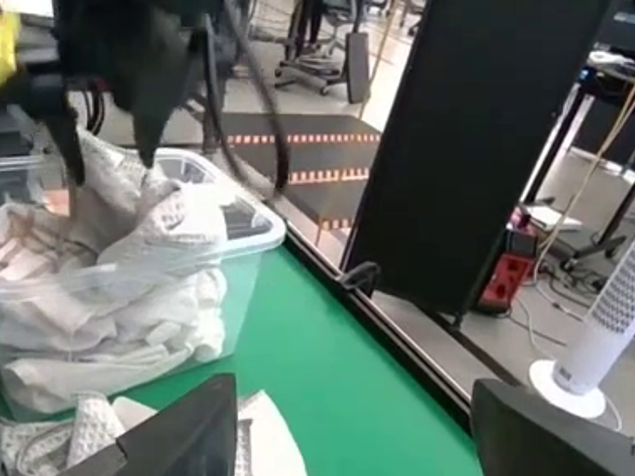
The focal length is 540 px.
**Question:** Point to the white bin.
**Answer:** (109, 277)

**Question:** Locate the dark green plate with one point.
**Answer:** I can't find the dark green plate in this picture.

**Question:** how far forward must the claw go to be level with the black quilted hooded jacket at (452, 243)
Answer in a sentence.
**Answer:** There isn't a black quilted hooded jacket in this view.

